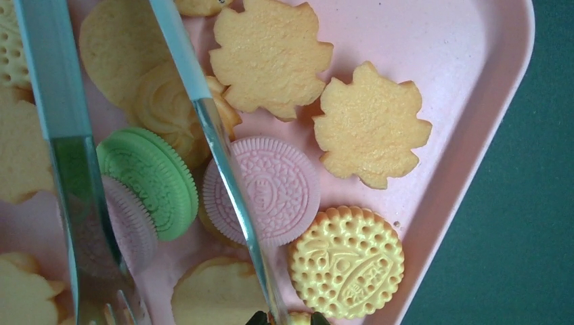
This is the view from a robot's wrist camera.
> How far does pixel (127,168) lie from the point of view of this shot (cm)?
Around 10.1 cm
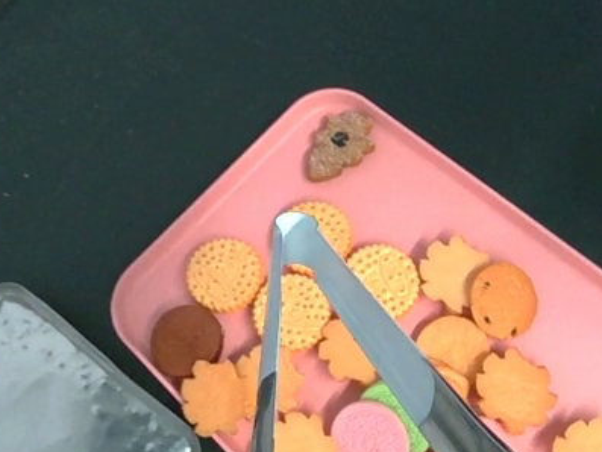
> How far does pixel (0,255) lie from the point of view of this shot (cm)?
Around 44.4 cm
